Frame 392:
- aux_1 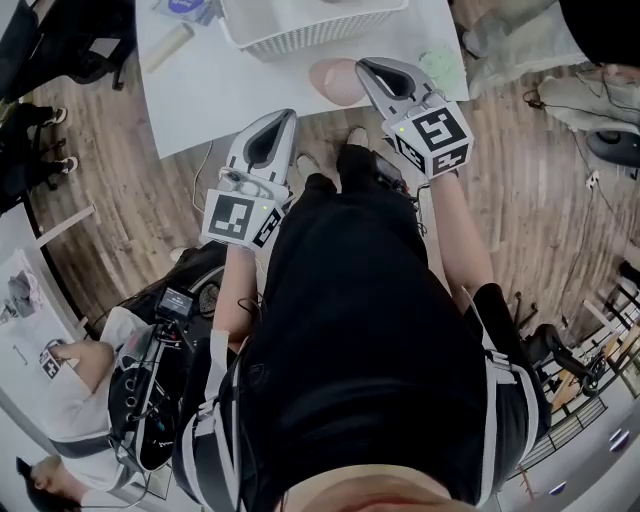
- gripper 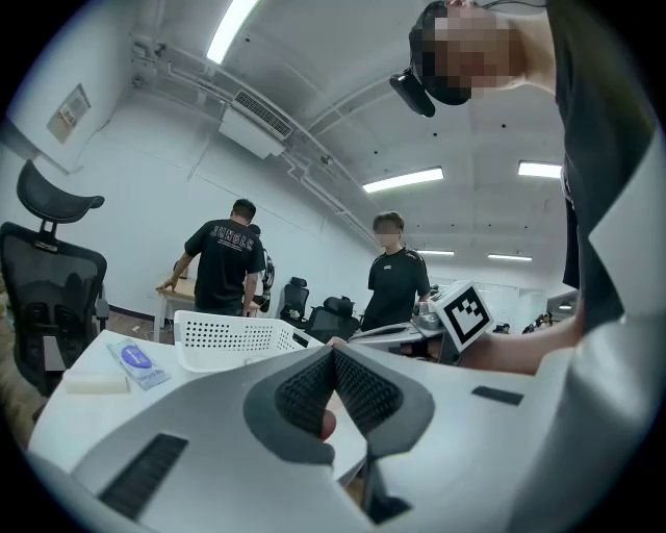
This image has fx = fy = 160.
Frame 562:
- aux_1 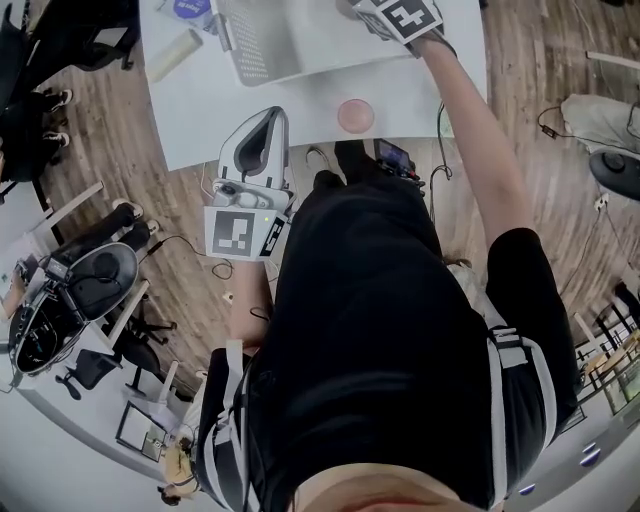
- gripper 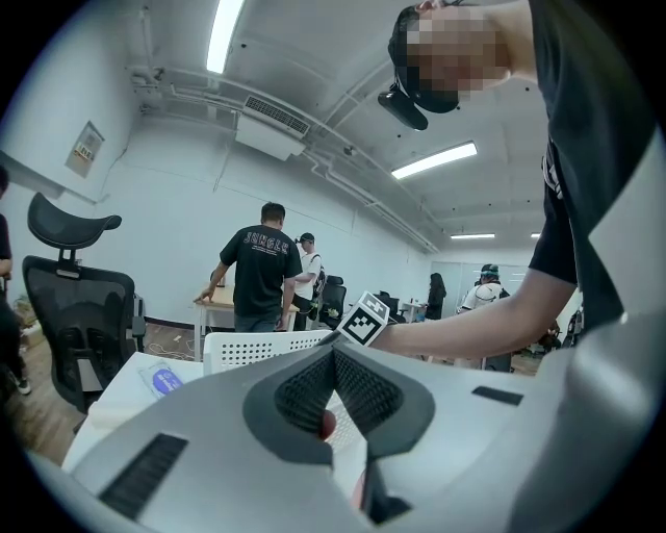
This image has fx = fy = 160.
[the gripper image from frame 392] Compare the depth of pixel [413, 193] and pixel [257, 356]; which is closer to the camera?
pixel [257, 356]
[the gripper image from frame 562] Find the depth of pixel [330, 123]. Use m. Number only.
1.98
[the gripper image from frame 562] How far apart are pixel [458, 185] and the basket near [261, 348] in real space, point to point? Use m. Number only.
4.59
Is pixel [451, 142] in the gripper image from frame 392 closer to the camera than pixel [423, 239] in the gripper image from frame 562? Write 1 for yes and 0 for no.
1
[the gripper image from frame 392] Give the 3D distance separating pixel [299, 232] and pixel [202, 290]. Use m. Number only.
2.37
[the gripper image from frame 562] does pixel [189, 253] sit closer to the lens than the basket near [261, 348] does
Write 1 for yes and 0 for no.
0
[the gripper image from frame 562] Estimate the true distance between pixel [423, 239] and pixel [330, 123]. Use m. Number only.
3.93
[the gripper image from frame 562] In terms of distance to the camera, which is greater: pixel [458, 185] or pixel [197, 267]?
pixel [458, 185]
